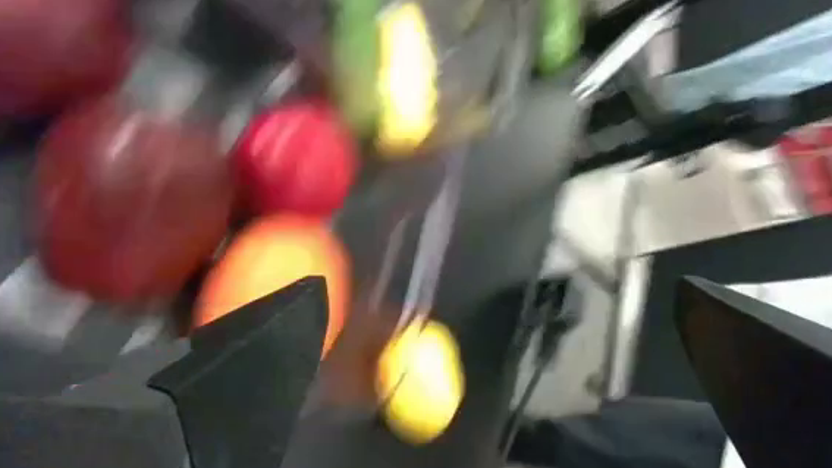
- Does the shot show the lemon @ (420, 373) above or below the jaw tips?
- In the shot, the lemon @ (420, 373) is below the jaw tips.
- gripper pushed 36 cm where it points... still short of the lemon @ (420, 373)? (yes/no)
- no
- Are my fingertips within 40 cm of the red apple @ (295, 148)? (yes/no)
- yes
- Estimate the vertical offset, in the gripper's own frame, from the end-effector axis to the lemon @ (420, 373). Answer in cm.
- It's 13.8 cm down in the gripper's frame.
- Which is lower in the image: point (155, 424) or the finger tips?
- Point (155, 424) is lower in the image.
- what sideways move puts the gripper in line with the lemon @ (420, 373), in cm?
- From here, 3.8 cm left.
